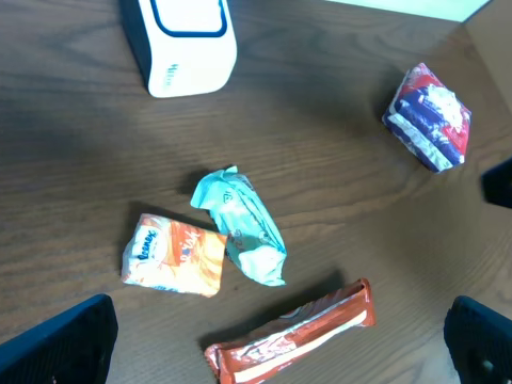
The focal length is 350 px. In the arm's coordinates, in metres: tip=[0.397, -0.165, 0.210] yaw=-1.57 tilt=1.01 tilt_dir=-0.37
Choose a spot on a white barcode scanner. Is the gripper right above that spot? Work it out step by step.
White barcode scanner: pixel (177, 30)
Spot straight below the gripper: (133, 343)
Offset right in the picture ≈ -0.023 m, after correcting for the viewing angle (in raw pixels, the point is right of the landing spot)
Offset up in the picture ≈ 0.253 m
Picture right, in the arm's axes = (cos(yaw), sin(yaw)) = (cos(-1.57), sin(-1.57)) = (0.001, -1.000)
Picture up, in the arm's axes = (-sin(yaw), cos(yaw)) = (1.000, 0.001)
Move = offset right * picture right + offset up * picture up = -0.023 * (0.001, -1.000) + 0.253 * (1.000, 0.001) = (0.253, 0.023) m
Target = tip + move = (0.397, -0.165) + (0.253, 0.023) = (0.650, -0.142) m
Distance to move = sqrt(0.253^2 + 0.023^2) = 0.254 m
Lined up (within 0.02 m)? 0.254 >= 0.02, so no
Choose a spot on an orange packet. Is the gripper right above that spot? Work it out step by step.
Orange packet: pixel (173, 257)
Spot straight below the gripper: (133, 343)
Offset right in the picture ≈ 0.013 m
Offset up in the picture ≈ 0.061 m
Picture right, in the arm's axes = (cos(yaw), sin(yaw)) = (cos(-1.57), sin(-1.57)) = (0.001, -1.000)
Picture up, in the arm's axes = (-sin(yaw), cos(yaw)) = (1.000, 0.001)
Move = offset right * picture right + offset up * picture up = 0.013 * (0.001, -1.000) + 0.061 * (1.000, 0.001) = (0.061, -0.013) m
Target = tip + move = (0.397, -0.165) + (0.061, -0.013) = (0.458, -0.178) m
Distance to move = sqrt(0.061^2 + (-0.013)^2) = 0.062 m
Lined up (within 0.02 m)? 0.062 >= 0.02, so no
